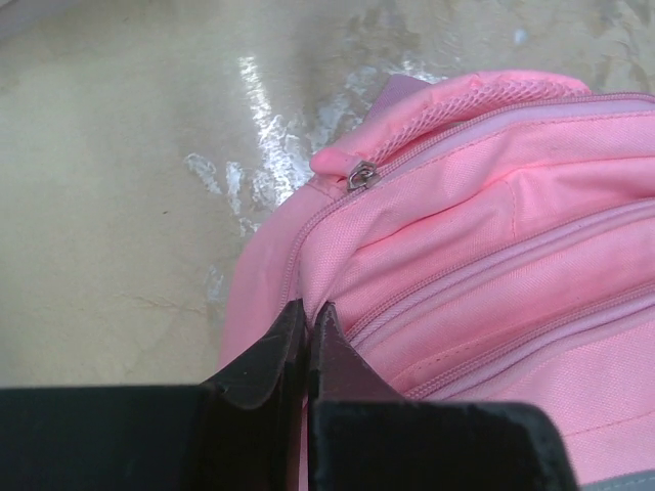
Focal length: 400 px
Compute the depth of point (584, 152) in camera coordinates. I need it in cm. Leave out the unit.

16.7

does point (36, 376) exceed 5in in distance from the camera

Yes

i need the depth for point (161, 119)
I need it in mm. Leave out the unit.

257

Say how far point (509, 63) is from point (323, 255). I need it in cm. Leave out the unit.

20.0

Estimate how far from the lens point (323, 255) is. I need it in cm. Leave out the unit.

13.9

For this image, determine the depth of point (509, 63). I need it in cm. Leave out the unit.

25.1

